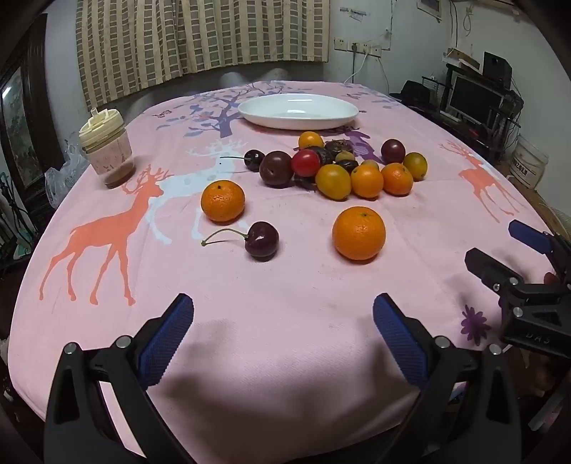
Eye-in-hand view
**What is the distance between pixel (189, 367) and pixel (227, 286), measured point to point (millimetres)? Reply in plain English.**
The real-world distance between pixel (189, 367) and pixel (227, 286) is approximately 70 millimetres.

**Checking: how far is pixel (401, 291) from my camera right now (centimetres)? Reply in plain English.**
Measured from the camera, pixel (401, 291) is 15.2 centimetres away.

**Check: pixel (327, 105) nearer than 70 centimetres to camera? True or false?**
true

